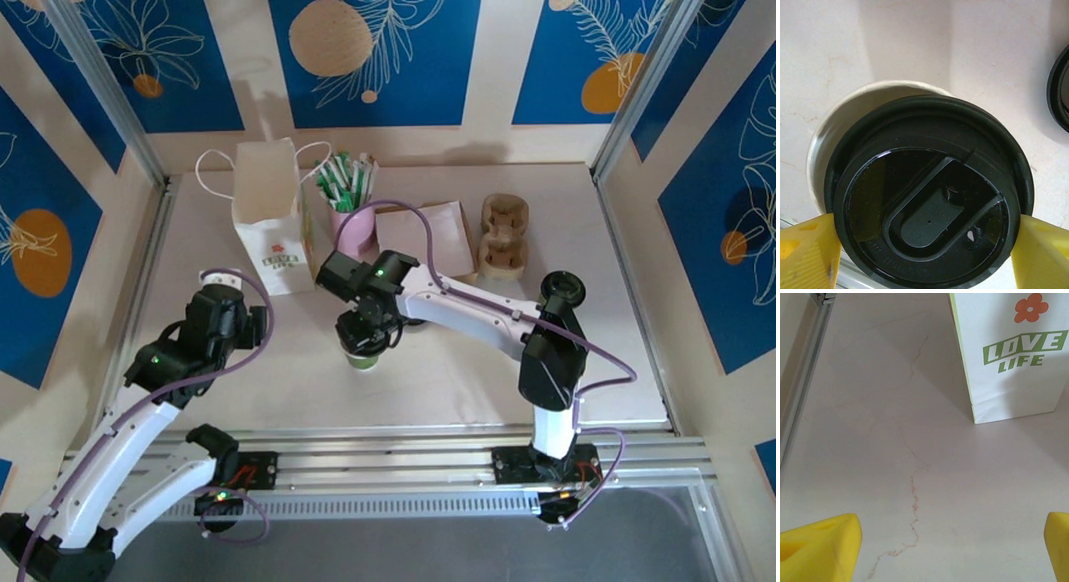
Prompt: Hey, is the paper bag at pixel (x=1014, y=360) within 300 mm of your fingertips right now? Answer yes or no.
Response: yes

